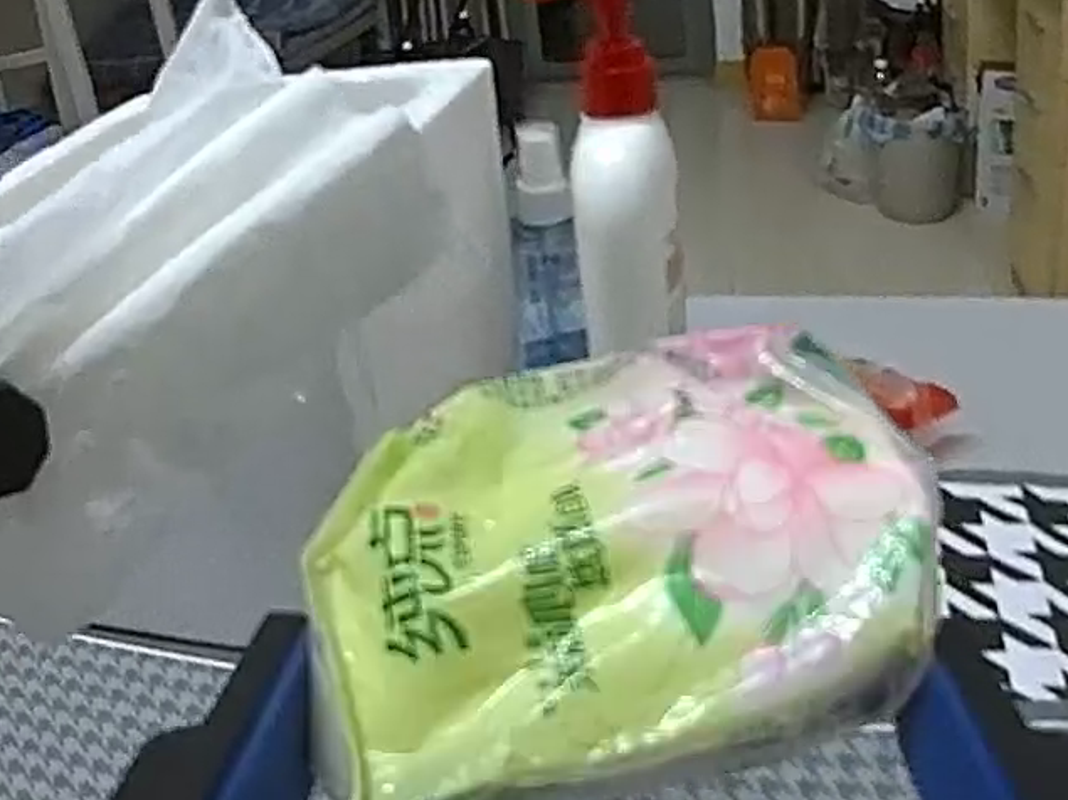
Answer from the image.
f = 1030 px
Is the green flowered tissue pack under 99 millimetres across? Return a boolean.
true
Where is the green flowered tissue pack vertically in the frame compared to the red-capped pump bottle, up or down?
down
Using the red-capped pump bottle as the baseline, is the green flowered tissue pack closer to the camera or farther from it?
closer
